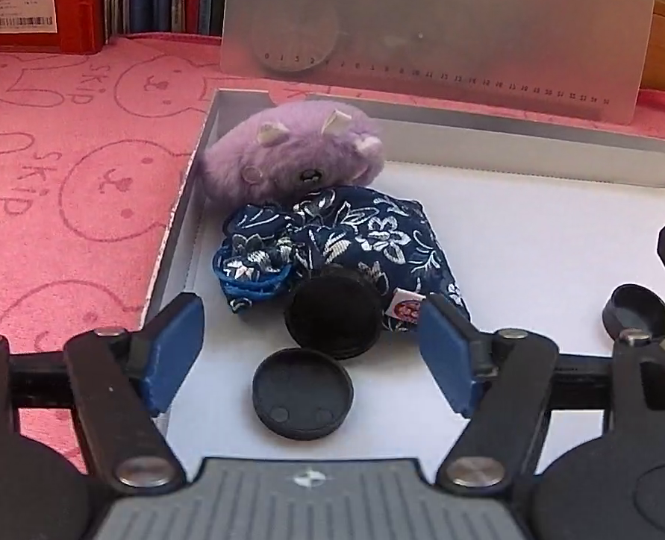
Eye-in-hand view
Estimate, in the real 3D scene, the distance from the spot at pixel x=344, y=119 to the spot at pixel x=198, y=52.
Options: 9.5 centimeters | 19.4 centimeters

19.4 centimeters

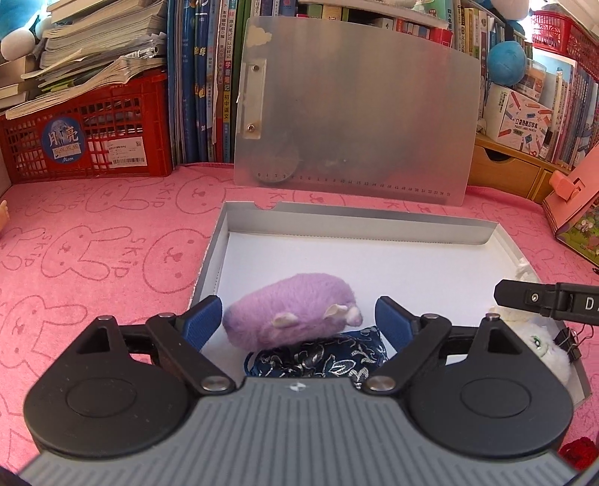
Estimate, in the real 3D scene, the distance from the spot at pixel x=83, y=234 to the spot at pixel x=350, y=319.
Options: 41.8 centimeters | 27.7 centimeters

27.7 centimeters

